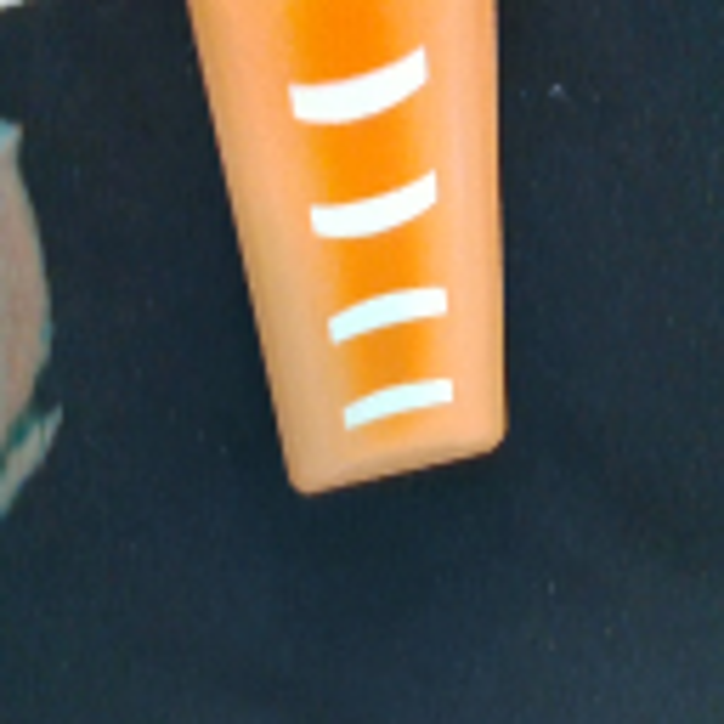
(1) From the camera, how far is point (545, 115)? Use a full sentence.
Solution: The picture puts point (545, 115) at a depth of 11.6 centimeters.
(2) how far apart point (647, 200) and point (545, 115)
Use a full sentence.
Solution: In the real scene, point (647, 200) and point (545, 115) are separated by 2.2 centimeters, point to point.
(3) Estimate the real-world distance between point (189, 110) and point (658, 274). Use a full sentence.
Solution: distance from point (189, 110) to point (658, 274) is roughly 8.6 centimeters
(4) What depth would a depth sensor at the camera report for point (189, 110)? Use a full sentence.
Solution: From the lens, point (189, 110) is about 11.8 centimeters away.
(5) Estimate how far point (223, 195) lies from point (540, 223) in the physical scene. Use a full sentence.
Solution: Point (540, 223) and point (223, 195) are 5.7 centimeters apart.
(6) Depth reading at point (658, 274)? Use a full sentence.
Solution: The picture puts point (658, 274) at a depth of 12.7 centimeters.
